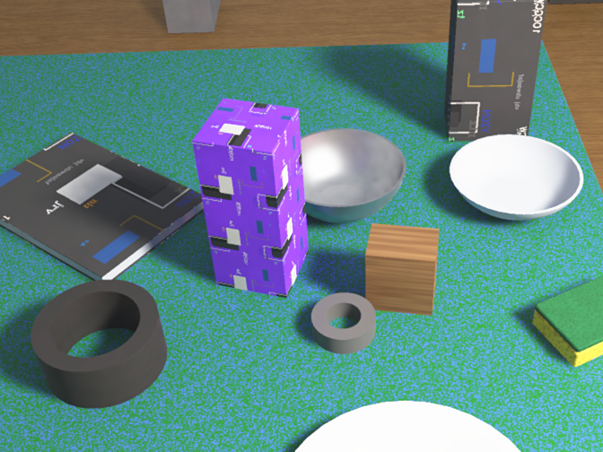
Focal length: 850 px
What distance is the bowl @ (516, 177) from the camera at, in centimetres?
92.0 cm
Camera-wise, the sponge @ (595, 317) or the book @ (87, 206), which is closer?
the sponge
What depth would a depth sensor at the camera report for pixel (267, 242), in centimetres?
76.5 cm
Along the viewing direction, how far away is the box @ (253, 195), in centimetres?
73.3 cm
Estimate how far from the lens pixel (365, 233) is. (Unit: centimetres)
87.0 cm
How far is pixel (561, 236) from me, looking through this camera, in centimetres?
84.9 cm
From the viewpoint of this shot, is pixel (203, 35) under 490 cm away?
yes
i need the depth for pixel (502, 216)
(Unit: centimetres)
84.3 cm
